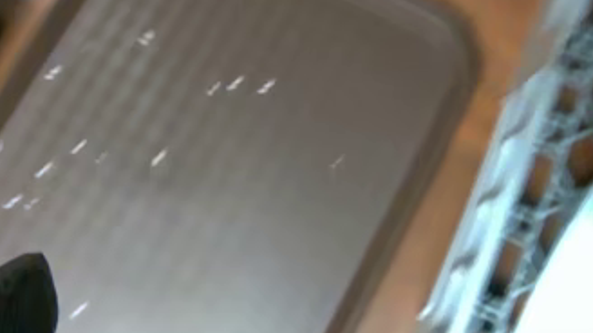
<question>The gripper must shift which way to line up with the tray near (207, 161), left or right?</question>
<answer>Left.</answer>
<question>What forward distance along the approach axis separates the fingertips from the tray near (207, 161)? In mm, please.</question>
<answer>279 millimeters.</answer>
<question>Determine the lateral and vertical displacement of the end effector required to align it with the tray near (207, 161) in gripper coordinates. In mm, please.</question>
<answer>Left: 106 millimeters; down: 148 millimeters.</answer>
